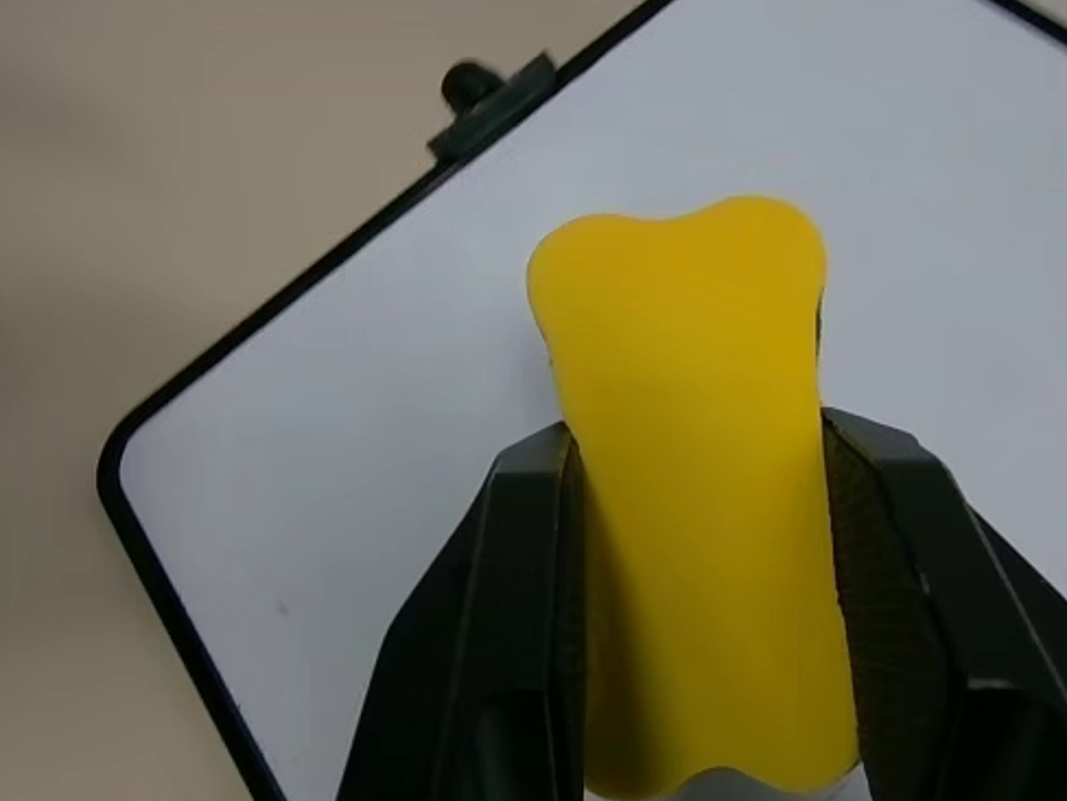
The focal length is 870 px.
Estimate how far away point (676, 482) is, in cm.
9.2
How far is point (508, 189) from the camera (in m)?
0.175
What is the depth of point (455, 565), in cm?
7.3
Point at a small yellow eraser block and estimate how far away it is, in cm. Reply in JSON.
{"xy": [678, 322], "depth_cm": 9.8}
